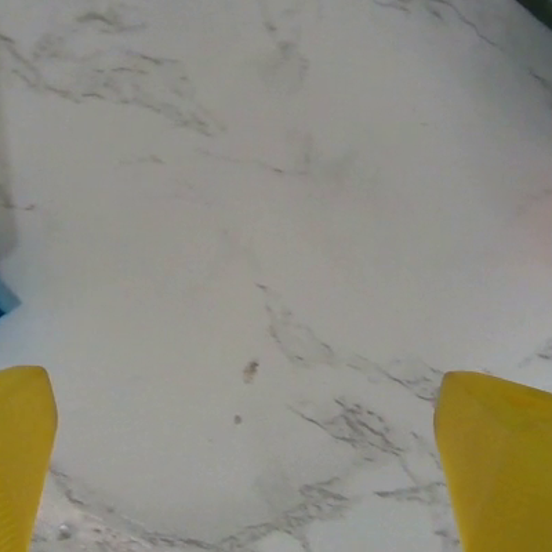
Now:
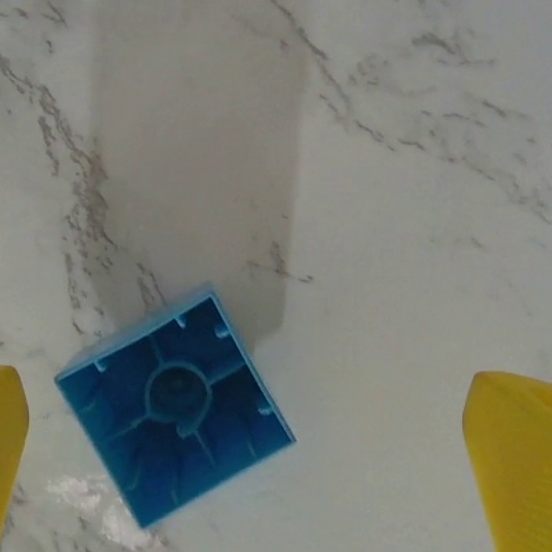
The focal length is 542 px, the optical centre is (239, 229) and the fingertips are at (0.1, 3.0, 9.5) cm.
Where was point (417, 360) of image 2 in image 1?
[128, 251]
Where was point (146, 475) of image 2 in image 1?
out of view
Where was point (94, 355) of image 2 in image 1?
out of view
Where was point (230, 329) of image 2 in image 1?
out of view
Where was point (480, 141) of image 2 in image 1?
[145, 84]
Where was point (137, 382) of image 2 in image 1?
out of view
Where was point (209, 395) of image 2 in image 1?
out of view
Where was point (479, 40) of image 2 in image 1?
[130, 11]
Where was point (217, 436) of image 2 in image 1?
out of view
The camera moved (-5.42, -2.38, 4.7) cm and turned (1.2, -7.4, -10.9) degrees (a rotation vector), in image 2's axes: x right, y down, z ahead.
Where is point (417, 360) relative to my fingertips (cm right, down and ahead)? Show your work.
In image 1: (128, 251)
Lens distortion: small
Without the rotation = (128, 251) rotated by (-1.2, 7.4, 10.9) degrees = (196, 247)
Shift in x = 196 - 417 = -221 px
Pixels from centre = 196 - 239 = -43 px
Depth = (focal length · move right - pixels from centre · move ahead) / shift = (542 · (-5.42) - (-43) · 4.7) / (-221) = (-2937.64 - (-202.1)) / (-221) = -2735.54 / (-221) = 12.4 cm
Right of the camera = (x - centre x) · depth / focal length = (417 - 239) · 12.4 / 542 = 4.1 cm
Down from the camera = (y - centre y) · depth / focal length = (360 - 229) · 12.4 / 542 = 3.0 cm
From the fingertips = (right, down, depth) - fingertips = (4.1, 3.0, 12.4) - (0.1, 3.0, 9.5) = (4.0, 0.0, 2.9) cm
Would the fingertips close on that exact spot? no
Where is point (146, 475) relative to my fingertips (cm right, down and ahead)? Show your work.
In image 1: out of view, so can't triangulate
Depth ≈ 9.8 cm
Right of the camera = (x - centre x) · depth / focal length = (146 - 239) · 9.8 / 542 = -1.7 cm
Down from the camera = (y - centre y) · depth / focal length = (475 - 229) · 9.8 / 542 = 4.4 cm
From the fingertips = (right, down, depth) - fingertips = (-1.7, 4.4, 9.8) - (0.1, 3.0, 9.5) = (-1.8, 1.4, 0.3) cm
Would the fingertips close on that exact spot? maybe
